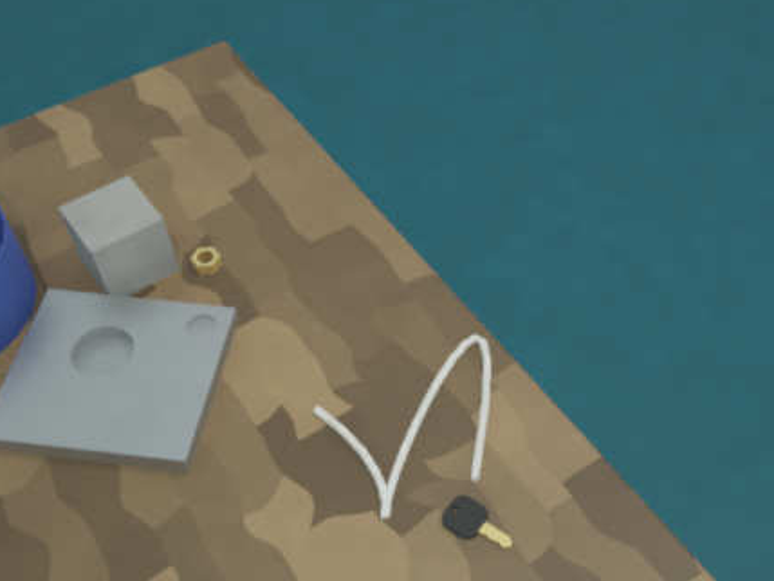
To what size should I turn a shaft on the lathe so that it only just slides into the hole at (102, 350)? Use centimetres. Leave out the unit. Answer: 3.7
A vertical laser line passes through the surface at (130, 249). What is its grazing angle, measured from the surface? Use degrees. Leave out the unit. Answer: 0
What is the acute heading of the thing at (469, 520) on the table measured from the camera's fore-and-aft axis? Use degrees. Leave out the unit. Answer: 50
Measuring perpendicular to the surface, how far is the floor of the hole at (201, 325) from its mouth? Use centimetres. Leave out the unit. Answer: 0.3
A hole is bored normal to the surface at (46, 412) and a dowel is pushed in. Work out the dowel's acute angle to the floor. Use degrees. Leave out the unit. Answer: 90
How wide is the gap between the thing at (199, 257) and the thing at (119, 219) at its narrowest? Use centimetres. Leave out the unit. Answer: 0.9
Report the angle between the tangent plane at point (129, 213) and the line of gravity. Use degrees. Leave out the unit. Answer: 90
